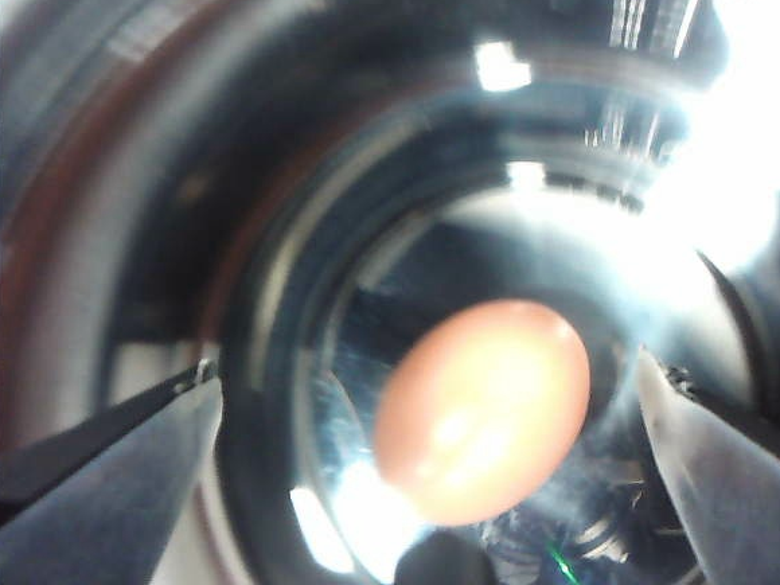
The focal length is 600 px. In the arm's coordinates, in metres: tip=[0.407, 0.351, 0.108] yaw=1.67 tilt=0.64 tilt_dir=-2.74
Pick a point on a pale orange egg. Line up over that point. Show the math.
Pale orange egg: at (484, 410)
Going straight down, the gripper lands at: (434, 377)
Error right in the picture ≈ 0.011 m
Error up in the picture ≈ -0.007 m
Picture right, in the arm's axes = (cos(yaw), sin(yaw)) = (cos(1.67), sin(1.67)) = (-0.099, 0.995)
Picture up, in the arm's axes = (-sin(yaw), cos(yaw)) = (-0.995, -0.099)
Move = error right × picture right + error up × picture up = 0.011 × (-0.099, 0.995) + (-0.007) × (-0.995, -0.099) = (0.006, 0.012) m
New position = tip + move = (0.407, 0.351) + (0.006, 0.012) = (0.413, 0.363) m
Length of the move = √(0.006² + 0.012²) = 0.013 m
Lined up before the move (within 0.02 m)? 0.013 < 0.02, so yes
